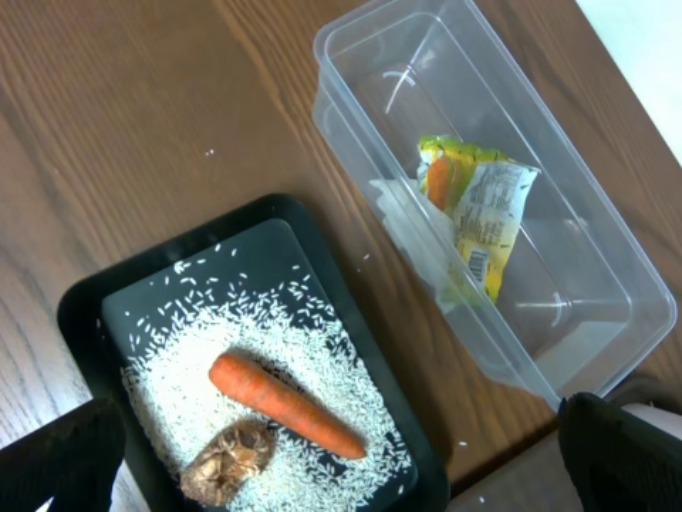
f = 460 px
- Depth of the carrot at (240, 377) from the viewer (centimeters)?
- approximately 33.2 centimeters
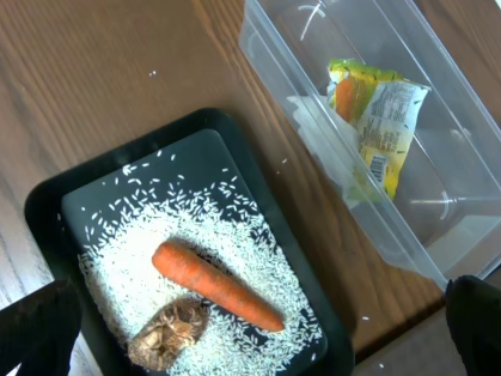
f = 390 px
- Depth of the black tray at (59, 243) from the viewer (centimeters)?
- approximately 33.4 centimeters
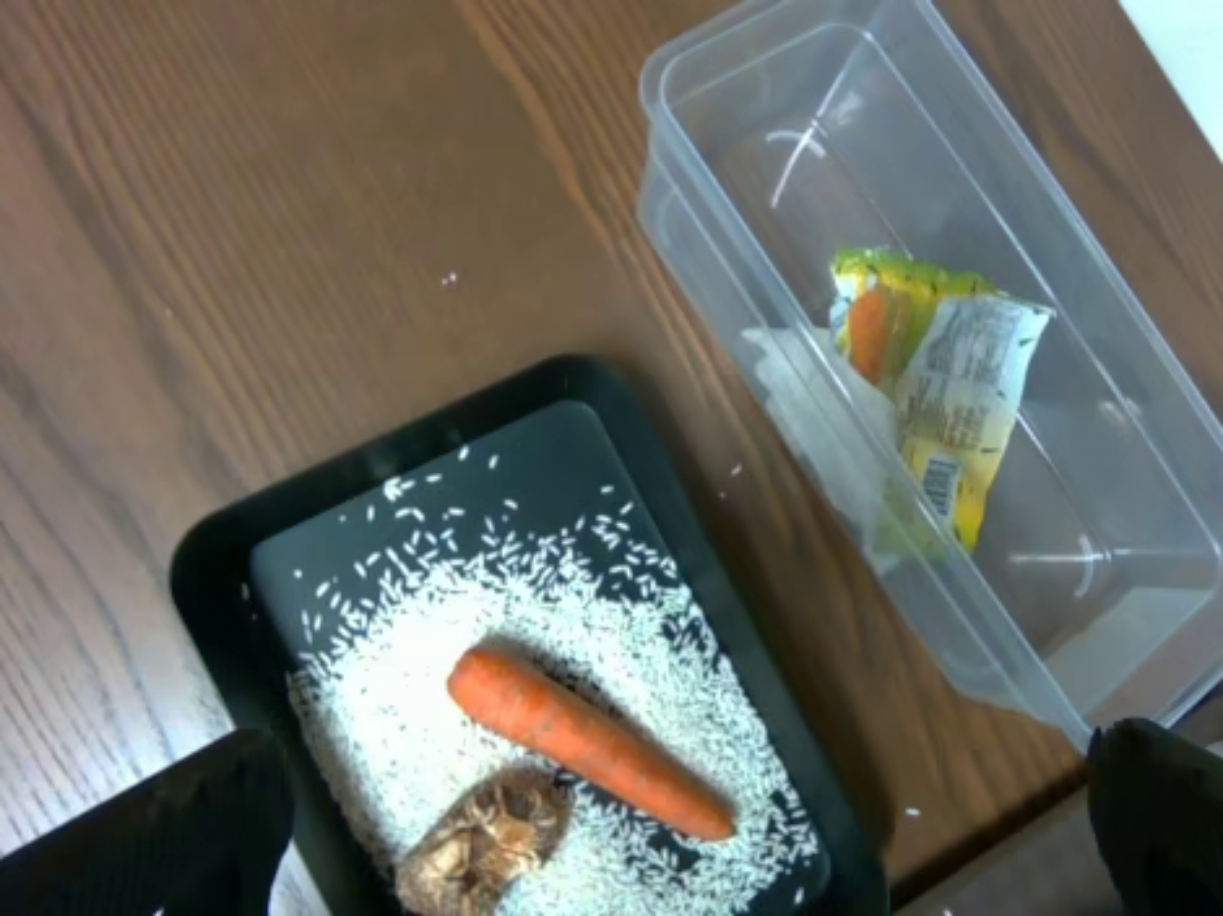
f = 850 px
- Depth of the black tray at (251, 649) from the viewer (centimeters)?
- approximately 33.6 centimeters
